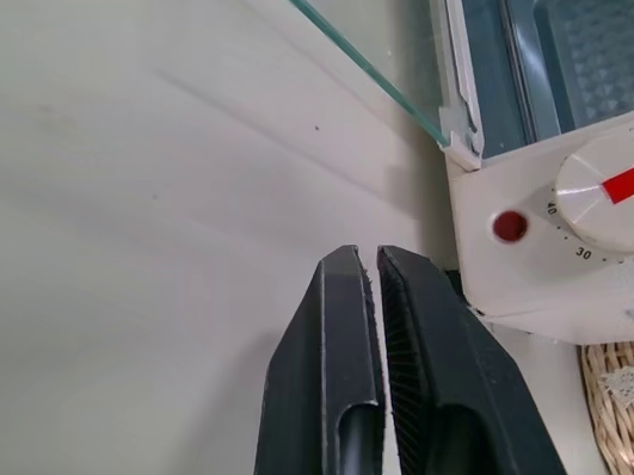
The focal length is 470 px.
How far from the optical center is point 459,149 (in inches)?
8.09

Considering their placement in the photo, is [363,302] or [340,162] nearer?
[363,302]

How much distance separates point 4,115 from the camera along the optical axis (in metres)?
0.094

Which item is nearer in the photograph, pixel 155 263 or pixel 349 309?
pixel 349 309

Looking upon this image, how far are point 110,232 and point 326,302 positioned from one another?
60mm

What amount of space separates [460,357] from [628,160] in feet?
0.485

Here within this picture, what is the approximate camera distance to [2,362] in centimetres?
8.4

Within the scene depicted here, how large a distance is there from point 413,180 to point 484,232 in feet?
0.174

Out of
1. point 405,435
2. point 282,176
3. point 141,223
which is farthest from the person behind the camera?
point 282,176

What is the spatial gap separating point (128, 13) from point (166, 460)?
0.115 meters

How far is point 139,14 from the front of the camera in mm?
129

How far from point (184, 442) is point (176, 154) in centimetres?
7.3

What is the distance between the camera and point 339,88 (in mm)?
214

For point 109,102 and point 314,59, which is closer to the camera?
point 109,102

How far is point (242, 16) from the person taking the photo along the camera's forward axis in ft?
0.553

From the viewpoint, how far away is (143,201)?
0.377 ft

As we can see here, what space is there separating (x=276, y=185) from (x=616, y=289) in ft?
0.454

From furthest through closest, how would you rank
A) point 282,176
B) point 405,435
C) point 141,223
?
point 282,176 → point 141,223 → point 405,435

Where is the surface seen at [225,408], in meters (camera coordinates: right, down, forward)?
(-0.023, 0.043, 0.117)

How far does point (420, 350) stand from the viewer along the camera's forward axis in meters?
0.066

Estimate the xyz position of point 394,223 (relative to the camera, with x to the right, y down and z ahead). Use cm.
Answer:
(3.7, -0.6, 22.8)

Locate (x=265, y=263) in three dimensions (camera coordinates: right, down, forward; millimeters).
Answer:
(-16, 8, 143)

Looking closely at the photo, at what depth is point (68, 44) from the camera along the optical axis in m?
0.110
